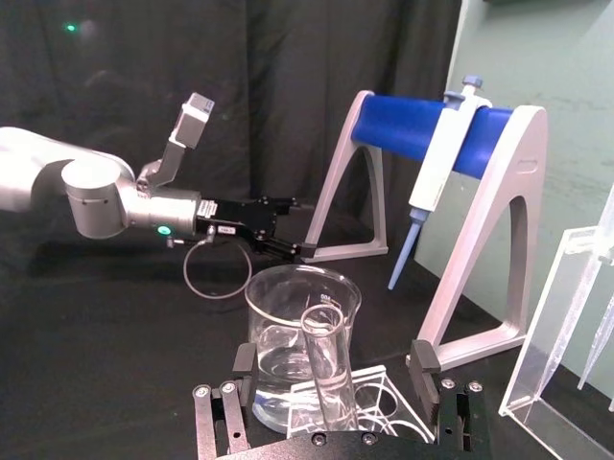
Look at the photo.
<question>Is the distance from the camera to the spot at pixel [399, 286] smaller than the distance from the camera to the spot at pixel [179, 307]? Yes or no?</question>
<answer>no</answer>
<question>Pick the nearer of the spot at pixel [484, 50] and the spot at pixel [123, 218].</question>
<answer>the spot at pixel [123, 218]</answer>
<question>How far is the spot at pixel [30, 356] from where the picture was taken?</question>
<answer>38.3 cm</answer>
